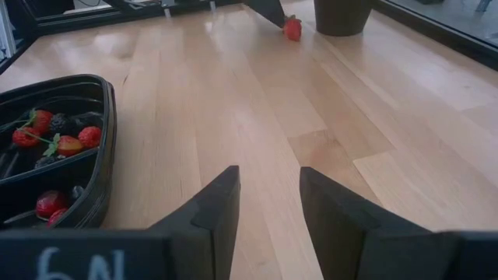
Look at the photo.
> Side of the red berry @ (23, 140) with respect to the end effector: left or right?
left
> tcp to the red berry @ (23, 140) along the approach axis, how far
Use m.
0.160
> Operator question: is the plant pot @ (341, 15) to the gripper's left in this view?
no
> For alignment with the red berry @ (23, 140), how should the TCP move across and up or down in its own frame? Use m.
left: 0.258, down: 0.041
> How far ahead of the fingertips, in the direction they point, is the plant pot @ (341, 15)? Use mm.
348
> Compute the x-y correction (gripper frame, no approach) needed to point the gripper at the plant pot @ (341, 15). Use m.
right: 0.135, up: 0.101
